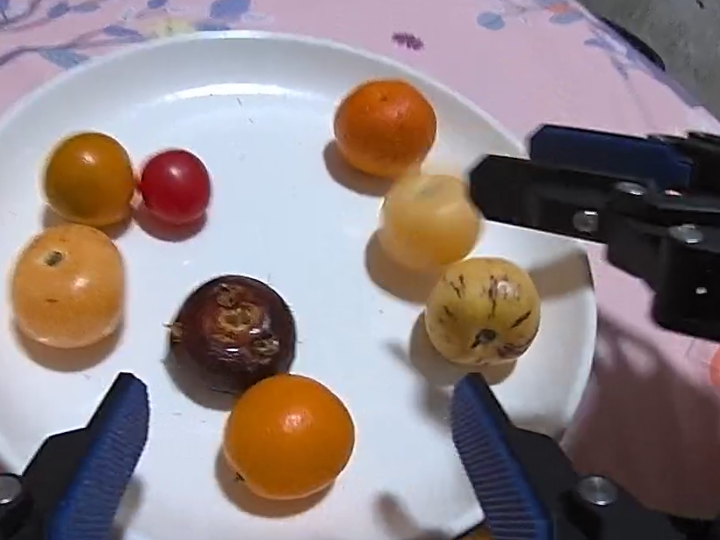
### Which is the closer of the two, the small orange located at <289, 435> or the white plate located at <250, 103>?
the small orange

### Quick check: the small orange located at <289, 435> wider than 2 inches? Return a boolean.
false

